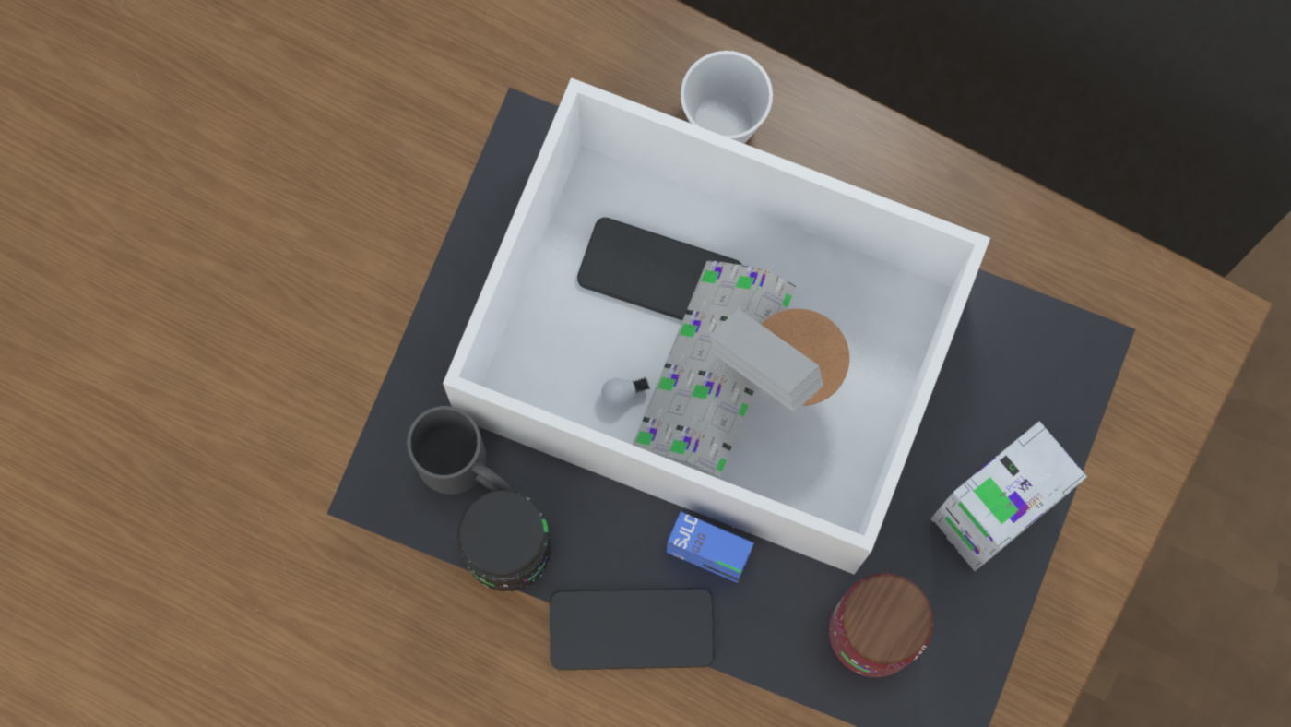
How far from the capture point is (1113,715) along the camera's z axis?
299.8cm

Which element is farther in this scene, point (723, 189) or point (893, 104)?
point (893, 104)

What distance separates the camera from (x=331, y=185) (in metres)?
2.413

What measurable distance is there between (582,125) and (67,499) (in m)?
0.594

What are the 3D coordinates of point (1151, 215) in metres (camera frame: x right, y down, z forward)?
(0.594, -0.174, 2.959)

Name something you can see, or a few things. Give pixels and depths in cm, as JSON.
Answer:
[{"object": "jar", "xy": [881, 625], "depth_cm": 220.9}, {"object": "box", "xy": [701, 381], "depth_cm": 229.3}]

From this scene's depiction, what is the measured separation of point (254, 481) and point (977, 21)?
3.012ft

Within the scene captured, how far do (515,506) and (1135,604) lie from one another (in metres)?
1.069

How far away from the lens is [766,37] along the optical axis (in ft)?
10.035

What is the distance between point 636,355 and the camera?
2.378 m

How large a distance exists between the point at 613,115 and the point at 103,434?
0.567 m

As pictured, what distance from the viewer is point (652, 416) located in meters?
2.329

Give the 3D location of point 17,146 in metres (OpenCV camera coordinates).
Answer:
(-0.603, -0.209, 2.419)

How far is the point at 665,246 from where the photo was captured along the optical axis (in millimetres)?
2391

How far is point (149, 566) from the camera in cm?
234.0

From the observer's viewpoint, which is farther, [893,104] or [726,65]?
[893,104]

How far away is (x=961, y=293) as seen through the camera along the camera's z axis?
7.285 feet
